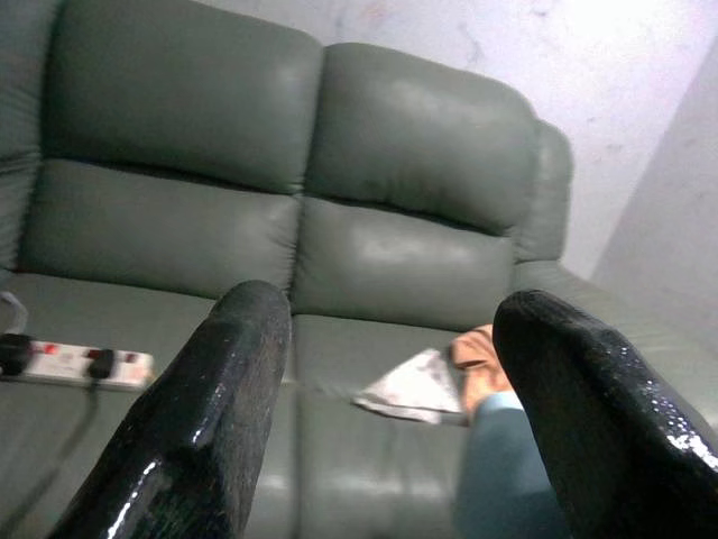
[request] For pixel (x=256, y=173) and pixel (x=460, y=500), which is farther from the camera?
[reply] Pixel (x=256, y=173)
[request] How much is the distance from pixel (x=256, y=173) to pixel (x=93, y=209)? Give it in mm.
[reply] 306 millimetres
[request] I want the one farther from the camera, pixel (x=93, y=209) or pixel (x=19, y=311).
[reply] Pixel (x=93, y=209)
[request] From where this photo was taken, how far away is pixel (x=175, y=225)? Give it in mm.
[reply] 862 millimetres
